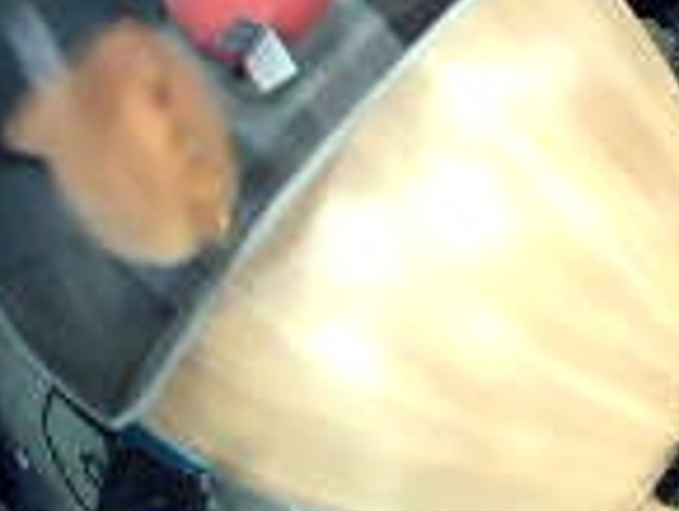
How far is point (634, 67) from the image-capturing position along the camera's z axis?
0.280 metres

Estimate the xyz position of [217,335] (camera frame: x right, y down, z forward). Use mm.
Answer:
(-117, 78, 357)

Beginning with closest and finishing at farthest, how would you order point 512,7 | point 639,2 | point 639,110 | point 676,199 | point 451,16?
point 451,16, point 512,7, point 639,110, point 676,199, point 639,2

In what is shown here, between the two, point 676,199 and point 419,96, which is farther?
point 676,199

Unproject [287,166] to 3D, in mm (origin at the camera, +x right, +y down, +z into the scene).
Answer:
(-41, -64, 278)

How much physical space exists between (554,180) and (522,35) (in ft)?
0.543

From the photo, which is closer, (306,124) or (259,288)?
(306,124)

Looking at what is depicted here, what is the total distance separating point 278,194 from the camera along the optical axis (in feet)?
0.538

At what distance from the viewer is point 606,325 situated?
38.0cm

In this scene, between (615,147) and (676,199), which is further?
(676,199)

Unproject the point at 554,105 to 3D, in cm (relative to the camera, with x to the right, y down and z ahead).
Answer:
(21.9, -15.0, 29.6)

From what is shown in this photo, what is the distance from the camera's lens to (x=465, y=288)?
351mm

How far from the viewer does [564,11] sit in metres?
0.263

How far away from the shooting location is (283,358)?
0.365 m

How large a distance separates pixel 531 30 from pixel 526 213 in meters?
0.201

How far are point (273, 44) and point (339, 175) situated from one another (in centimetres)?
13.6

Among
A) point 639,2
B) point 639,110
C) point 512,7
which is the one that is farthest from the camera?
point 639,2

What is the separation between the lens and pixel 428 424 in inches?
15.62

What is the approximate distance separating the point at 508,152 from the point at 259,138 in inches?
9.06

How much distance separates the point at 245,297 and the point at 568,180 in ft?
1.138

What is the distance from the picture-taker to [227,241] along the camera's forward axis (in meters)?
0.220

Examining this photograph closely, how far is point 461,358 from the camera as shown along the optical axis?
37.4 cm
